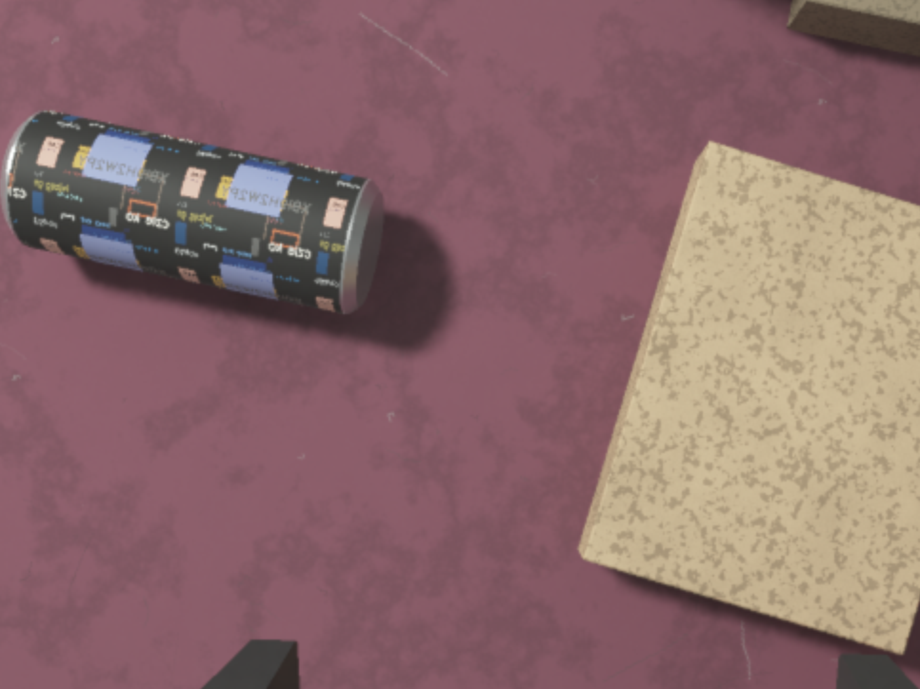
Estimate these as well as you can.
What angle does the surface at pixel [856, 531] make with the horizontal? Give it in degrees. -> around 0°
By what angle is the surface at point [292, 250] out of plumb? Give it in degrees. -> around 69°
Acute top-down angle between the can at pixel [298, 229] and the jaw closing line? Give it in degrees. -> around 11°
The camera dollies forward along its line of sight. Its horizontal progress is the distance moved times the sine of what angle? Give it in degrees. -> around 5°
